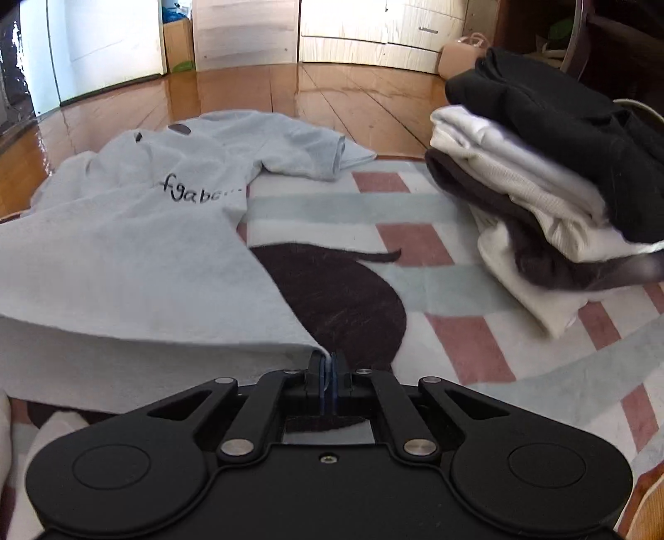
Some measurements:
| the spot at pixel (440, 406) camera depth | 7.2 cm |
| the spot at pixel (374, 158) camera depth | 43.1 cm |
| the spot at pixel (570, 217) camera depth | 17.2 cm |
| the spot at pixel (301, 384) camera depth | 9.9 cm |
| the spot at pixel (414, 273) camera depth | 28.1 cm |
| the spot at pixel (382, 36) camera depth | 97.8 cm |
